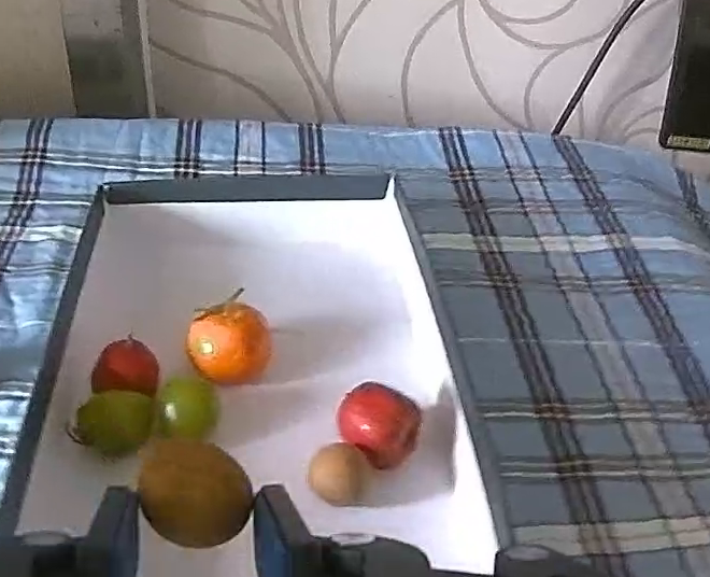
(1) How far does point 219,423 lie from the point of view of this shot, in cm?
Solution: about 34.2 cm
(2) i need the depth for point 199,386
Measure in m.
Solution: about 0.326 m
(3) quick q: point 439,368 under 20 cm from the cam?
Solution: no
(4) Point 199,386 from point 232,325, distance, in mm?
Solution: about 35 mm
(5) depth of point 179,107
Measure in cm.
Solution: about 70.4 cm
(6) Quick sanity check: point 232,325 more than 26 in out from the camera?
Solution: no
